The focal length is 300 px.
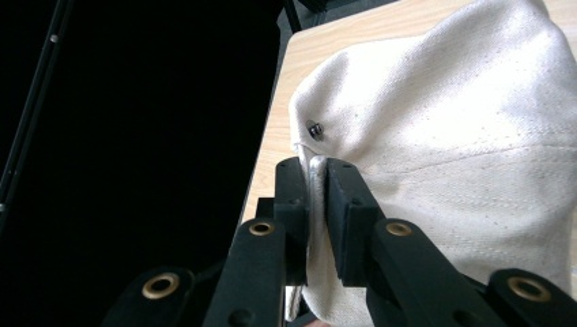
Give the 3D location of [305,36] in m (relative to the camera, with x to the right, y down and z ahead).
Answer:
(0.041, -0.295, 0.687)

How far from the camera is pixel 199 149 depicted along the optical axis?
4.340 feet

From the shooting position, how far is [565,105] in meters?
0.139

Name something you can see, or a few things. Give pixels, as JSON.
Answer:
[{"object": "small metal eyelet", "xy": [313, 127]}]

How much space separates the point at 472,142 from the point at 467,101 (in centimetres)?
2.3

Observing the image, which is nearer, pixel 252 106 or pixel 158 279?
pixel 158 279

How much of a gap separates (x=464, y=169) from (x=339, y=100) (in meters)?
0.082

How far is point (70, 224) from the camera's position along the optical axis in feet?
3.478

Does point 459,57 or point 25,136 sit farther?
point 25,136

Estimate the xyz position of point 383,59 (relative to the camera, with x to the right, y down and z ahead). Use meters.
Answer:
(0.053, -0.058, 0.164)

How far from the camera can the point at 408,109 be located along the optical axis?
0.173 metres

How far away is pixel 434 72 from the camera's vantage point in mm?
166

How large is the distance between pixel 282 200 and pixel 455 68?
0.139 metres

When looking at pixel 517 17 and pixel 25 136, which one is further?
pixel 25 136

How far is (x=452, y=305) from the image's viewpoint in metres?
0.051

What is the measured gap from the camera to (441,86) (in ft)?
0.552

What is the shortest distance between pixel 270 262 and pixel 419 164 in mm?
142

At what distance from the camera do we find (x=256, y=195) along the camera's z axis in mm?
670
